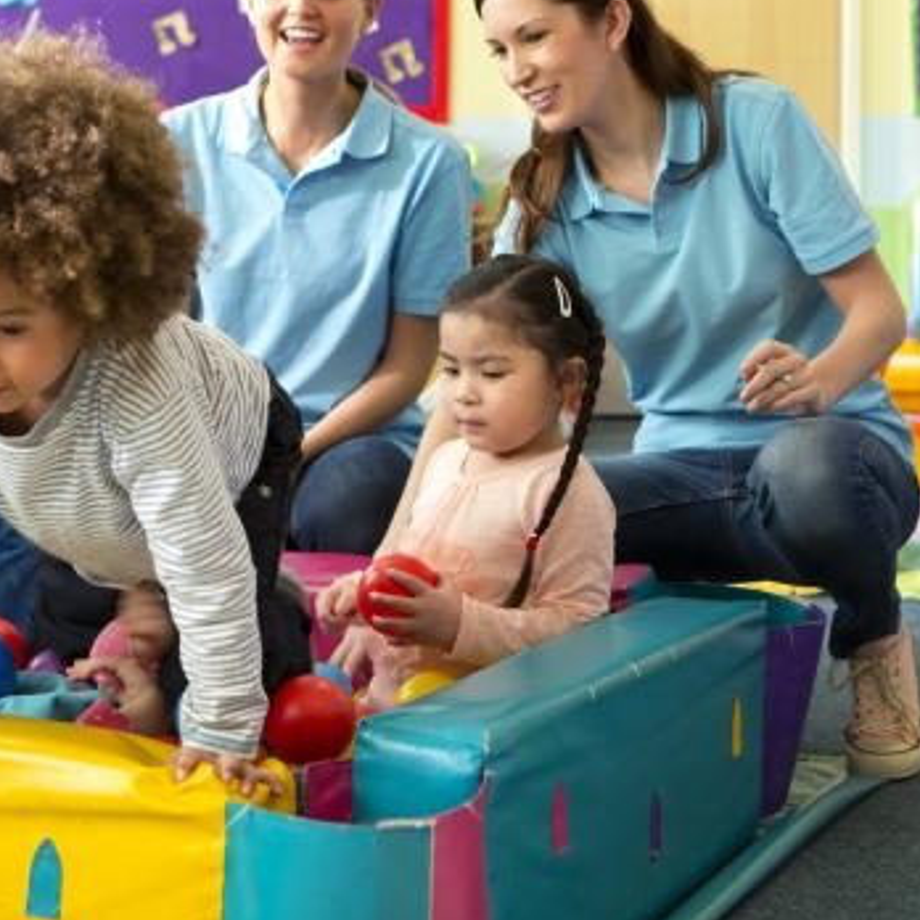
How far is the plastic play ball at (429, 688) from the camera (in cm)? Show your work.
Edge pixels: (396, 699), (457, 675)
Actual size ~ 5.8 cm
Size in the image = sqrt((457 - 396)**2 + (699 - 675)**2) = 66 px
Focal length ~ 1950 px
Depth = focal length * actual size / size in the image = 1950 * 5.8 / 66 = 171.4 cm
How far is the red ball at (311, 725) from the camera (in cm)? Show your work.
Edge pixels: (265, 719), (357, 719)
Actual size ~ 7.0 cm
Size in the image = 357 - 265 = 92 px
Depth = focal length * actual size / size in the image = 1950 * 7.0 / 92 = 148.4 cm
